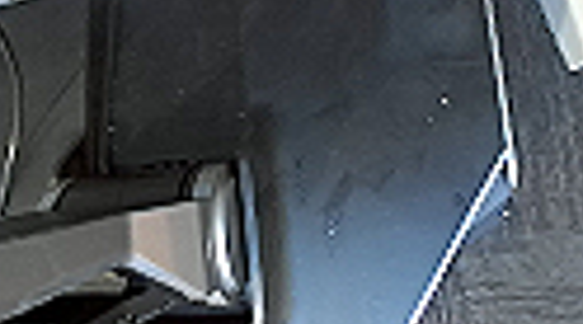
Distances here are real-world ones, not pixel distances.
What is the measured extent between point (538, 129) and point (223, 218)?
1.760ft

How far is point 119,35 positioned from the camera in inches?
20.03

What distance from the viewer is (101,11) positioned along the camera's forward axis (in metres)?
0.498

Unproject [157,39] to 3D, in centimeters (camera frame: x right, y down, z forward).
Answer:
(-16.6, -15.2, 49.5)

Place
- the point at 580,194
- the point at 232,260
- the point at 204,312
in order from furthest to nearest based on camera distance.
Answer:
the point at 580,194
the point at 204,312
the point at 232,260

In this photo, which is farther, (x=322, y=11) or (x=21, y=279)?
(x=322, y=11)

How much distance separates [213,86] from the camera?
46.6 cm

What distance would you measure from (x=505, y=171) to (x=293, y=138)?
191 mm

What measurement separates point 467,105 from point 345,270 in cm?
18.7

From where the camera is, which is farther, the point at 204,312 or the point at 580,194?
the point at 580,194

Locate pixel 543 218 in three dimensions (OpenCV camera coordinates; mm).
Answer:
(373, 85, 653)

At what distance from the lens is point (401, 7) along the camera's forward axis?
408 millimetres

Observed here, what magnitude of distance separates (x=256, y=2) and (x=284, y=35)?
1.97 inches

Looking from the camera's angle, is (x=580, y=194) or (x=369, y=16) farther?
(x=580, y=194)

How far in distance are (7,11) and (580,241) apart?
0.860m

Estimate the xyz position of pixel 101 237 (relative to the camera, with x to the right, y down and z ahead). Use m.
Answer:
(-0.107, 0.042, 0.220)

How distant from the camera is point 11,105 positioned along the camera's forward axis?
47.9 cm

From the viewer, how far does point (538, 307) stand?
65.4 cm

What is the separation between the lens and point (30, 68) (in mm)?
480

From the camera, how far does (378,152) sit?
39.9 centimetres

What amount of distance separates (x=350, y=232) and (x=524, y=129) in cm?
41.0

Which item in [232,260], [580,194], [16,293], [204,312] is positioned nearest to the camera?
[16,293]

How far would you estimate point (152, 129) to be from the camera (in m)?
0.470
